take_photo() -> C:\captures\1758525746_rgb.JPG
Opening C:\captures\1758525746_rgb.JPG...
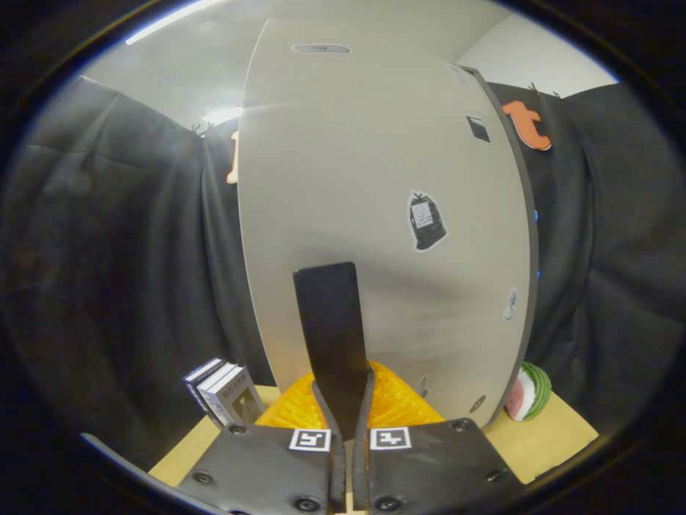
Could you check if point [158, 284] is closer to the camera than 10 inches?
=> No
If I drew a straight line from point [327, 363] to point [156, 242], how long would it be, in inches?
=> 33.6 inches
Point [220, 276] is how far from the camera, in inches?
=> 32.9 inches
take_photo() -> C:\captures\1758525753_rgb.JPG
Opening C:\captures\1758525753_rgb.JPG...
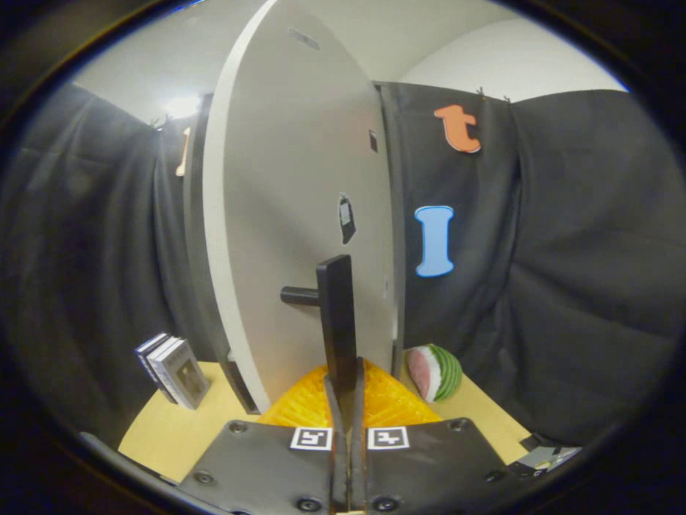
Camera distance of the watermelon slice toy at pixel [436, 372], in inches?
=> 24.0 inches
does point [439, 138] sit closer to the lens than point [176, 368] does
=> No
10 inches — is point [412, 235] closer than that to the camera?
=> No
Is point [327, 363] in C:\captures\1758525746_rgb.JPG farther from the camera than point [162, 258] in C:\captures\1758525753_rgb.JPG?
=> No
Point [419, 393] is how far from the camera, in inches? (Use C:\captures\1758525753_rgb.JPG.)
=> 24.6 inches
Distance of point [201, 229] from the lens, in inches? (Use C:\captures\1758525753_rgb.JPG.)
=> 13.9 inches
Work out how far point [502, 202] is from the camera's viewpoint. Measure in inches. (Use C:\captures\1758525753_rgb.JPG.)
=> 32.2 inches
